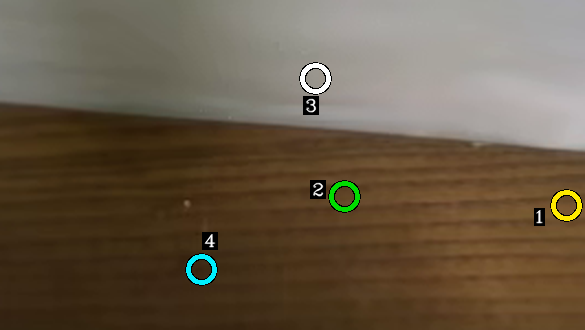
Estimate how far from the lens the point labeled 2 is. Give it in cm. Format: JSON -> {"value_cm": 27.5}
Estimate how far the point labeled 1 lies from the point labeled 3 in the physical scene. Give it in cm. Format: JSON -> {"value_cm": 11.3}
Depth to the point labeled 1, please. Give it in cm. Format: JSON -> {"value_cm": 28.3}
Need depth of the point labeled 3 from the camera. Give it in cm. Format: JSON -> {"value_cm": 26.6}
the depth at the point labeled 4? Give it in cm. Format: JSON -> {"value_cm": 25.3}
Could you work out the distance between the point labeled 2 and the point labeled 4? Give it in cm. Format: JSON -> {"value_cm": 6.2}
